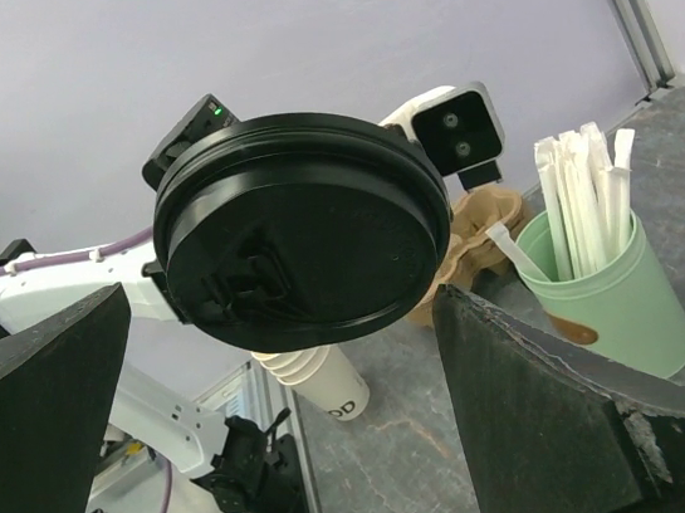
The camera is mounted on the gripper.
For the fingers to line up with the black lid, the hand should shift 0.7 cm to the right.
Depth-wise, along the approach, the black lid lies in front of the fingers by 1.2 cm.
